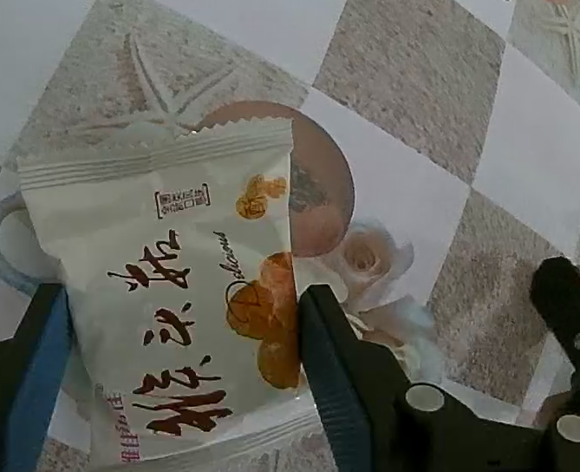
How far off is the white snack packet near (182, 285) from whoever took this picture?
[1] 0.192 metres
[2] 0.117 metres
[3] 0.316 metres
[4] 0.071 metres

2

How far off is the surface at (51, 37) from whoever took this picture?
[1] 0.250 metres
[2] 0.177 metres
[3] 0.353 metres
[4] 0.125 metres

4

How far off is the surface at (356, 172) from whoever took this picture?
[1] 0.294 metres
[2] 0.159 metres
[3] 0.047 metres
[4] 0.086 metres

2

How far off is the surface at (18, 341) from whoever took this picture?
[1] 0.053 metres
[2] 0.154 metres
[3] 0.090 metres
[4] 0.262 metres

3

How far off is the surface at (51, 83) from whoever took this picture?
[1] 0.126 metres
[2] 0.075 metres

1

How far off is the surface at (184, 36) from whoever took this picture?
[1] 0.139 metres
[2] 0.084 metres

1

